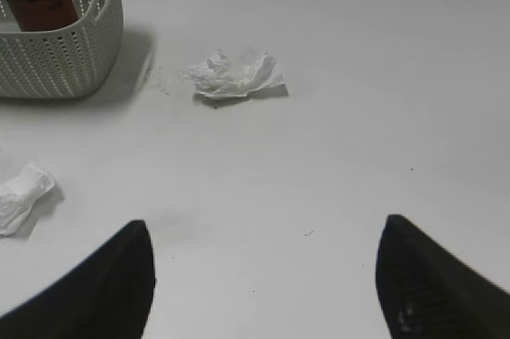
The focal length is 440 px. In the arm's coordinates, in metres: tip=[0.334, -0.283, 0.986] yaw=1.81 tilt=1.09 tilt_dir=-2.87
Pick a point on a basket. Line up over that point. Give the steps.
Basket: pixel (55, 60)
Going straight down, the gripper lands: below the picture
Gap right in the picture ~ -0.188 m
Gap up in the picture ~ 0.259 m
Picture right, in the arm's axes = (cos(yaw), sin(yaw)) = (cos(1.81), sin(1.81)) = (-0.237, 0.972)
Picture up, in the arm's axes = (-sin(yaw), cos(yaw)) = (-0.972, -0.237)
Move = gap right * picture right + gap up * picture up = -0.188 * (-0.237, 0.972) + 0.259 * (-0.972, -0.237) = (-0.207, -0.244) m
Target = tip + move = (0.334, -0.283) + (-0.207, -0.244) = (0.127, -0.527) m
Distance to move = sqrt((-0.207)**2 + (-0.244)**2) = 0.320 m
Lined up before moving (within 0.02 m)? 0.320 >= 0.02, so no
